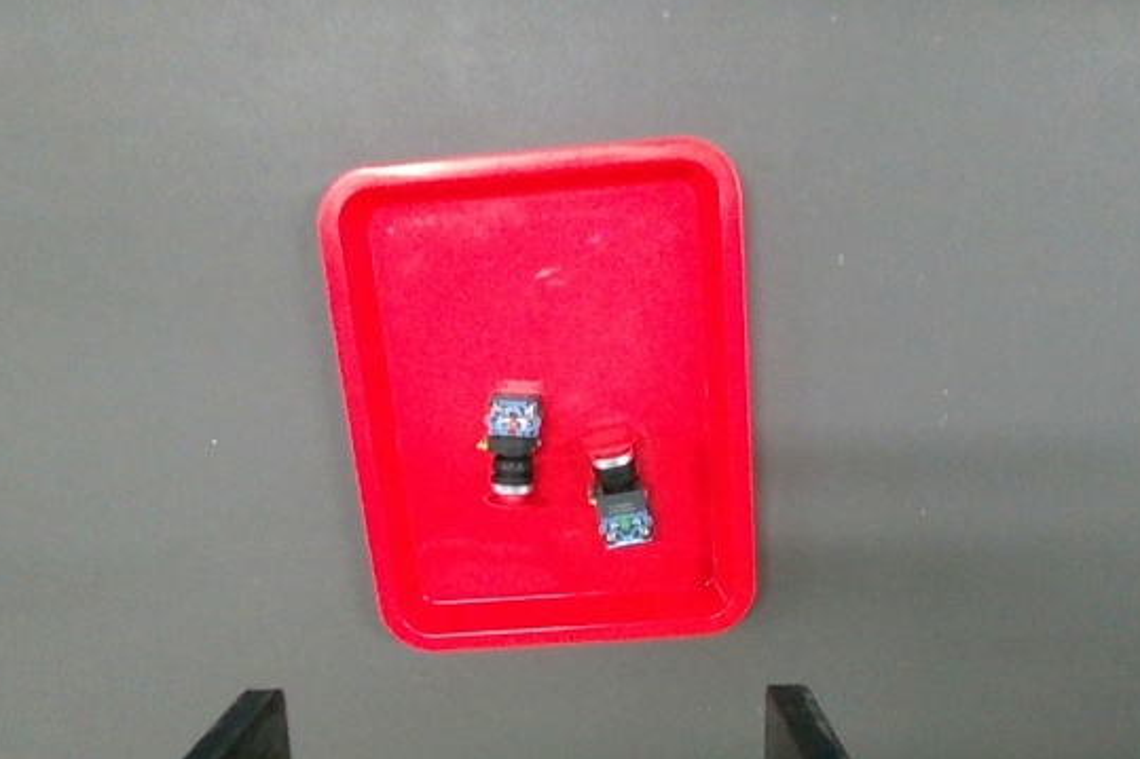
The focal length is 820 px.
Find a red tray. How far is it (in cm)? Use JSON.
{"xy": [578, 273], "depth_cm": 54.2}
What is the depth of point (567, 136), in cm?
52.0
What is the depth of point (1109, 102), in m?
0.504
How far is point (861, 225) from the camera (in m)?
0.529
